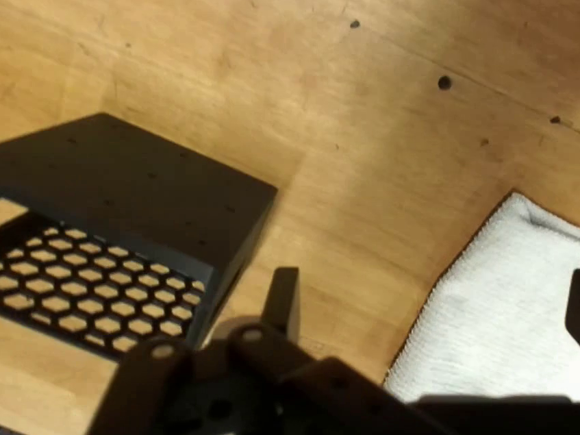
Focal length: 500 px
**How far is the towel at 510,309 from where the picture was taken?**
36.1 centimetres

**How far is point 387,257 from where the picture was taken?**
37.5 centimetres

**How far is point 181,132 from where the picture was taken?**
36.7 centimetres

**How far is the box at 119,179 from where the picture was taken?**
30.1 centimetres

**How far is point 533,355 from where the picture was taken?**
37.3 centimetres

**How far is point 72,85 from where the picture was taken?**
36.9 centimetres

